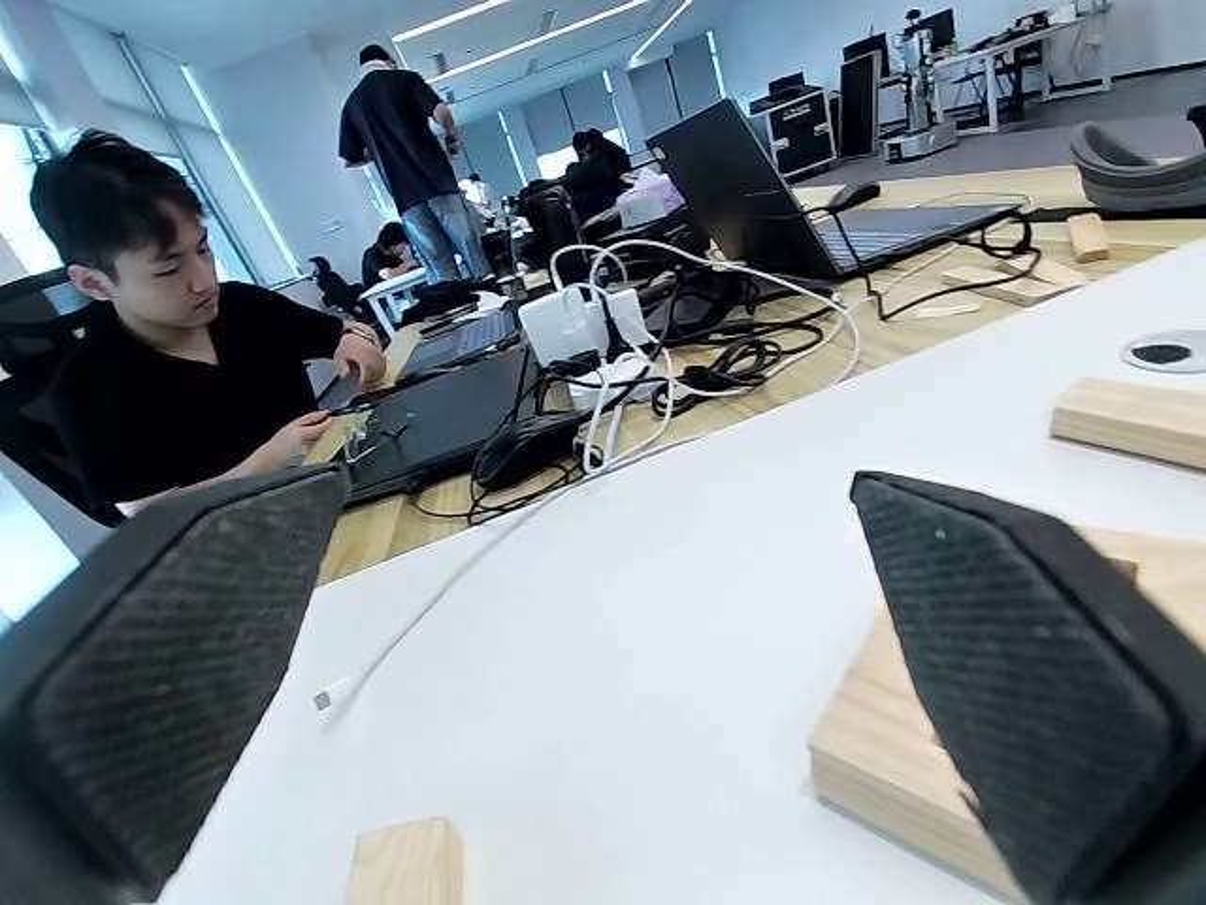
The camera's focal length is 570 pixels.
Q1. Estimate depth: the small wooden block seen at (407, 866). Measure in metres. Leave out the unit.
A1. 0.202

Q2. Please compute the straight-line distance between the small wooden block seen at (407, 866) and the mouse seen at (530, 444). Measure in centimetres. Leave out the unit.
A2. 33.9

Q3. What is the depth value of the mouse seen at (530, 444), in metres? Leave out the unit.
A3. 0.500

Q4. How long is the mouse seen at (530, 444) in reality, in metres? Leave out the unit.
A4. 0.108

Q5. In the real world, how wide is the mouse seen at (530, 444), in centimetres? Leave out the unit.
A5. 5.1

